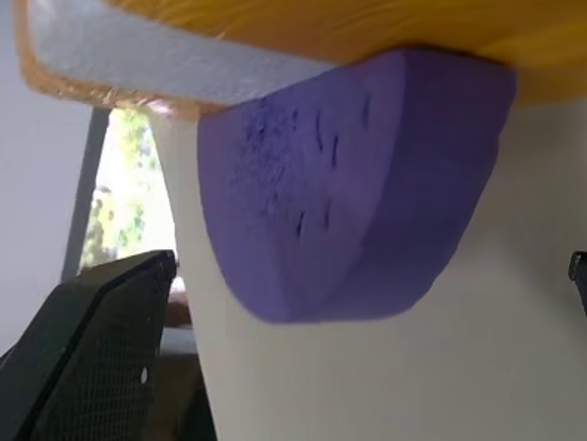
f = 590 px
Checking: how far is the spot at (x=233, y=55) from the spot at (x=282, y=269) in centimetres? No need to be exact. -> Roughly 4 cm.
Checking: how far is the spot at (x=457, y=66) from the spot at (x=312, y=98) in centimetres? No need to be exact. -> Roughly 3 cm.
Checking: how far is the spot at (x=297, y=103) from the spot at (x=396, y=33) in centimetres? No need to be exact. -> Roughly 3 cm.
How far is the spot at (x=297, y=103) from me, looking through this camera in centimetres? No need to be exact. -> Roughly 11 cm.
